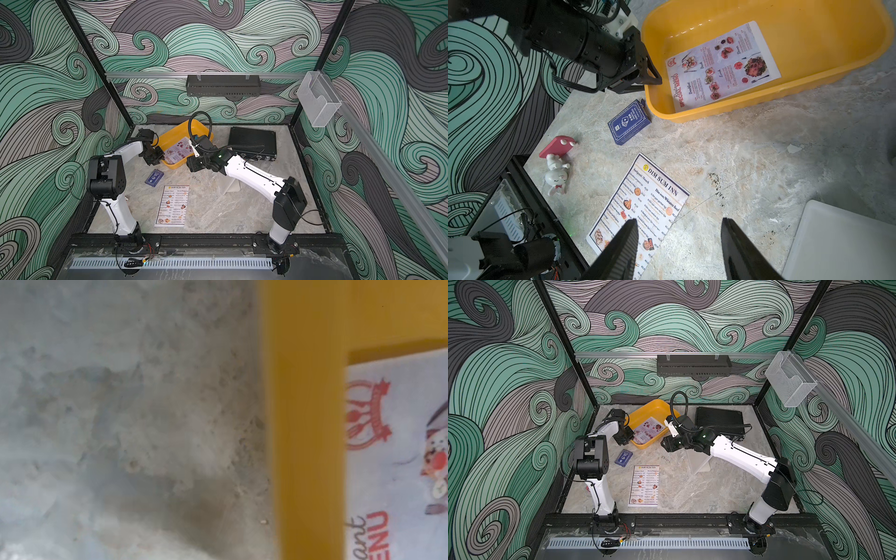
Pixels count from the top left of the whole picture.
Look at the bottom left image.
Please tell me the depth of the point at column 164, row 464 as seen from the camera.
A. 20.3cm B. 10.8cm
B.
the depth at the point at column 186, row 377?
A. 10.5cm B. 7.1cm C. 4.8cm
A.
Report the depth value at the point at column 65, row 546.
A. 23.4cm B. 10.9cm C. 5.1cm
B.
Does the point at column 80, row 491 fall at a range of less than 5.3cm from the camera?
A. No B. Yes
A.
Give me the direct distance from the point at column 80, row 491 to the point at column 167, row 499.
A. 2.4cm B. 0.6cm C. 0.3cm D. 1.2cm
A.
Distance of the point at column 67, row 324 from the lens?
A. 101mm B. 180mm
A.
